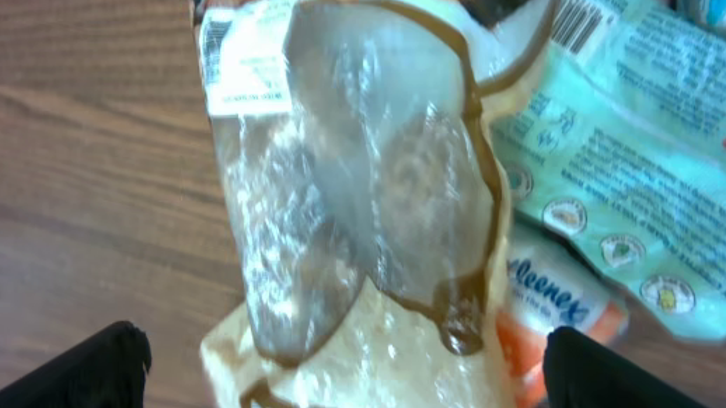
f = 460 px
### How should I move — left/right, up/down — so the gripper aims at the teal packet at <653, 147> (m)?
right 0.083 meters and up 0.027 meters

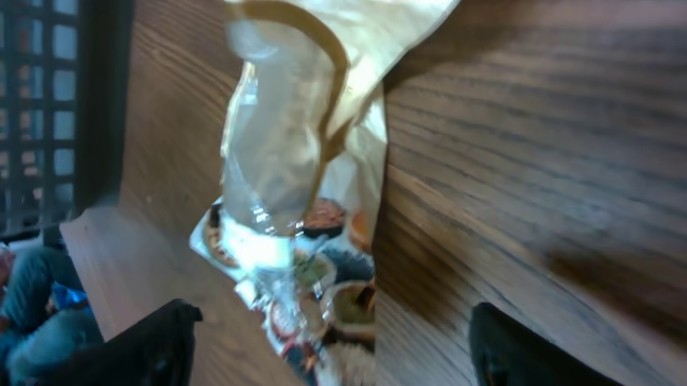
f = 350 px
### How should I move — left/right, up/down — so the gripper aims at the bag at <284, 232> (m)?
left 0.018 meters and up 0.014 meters

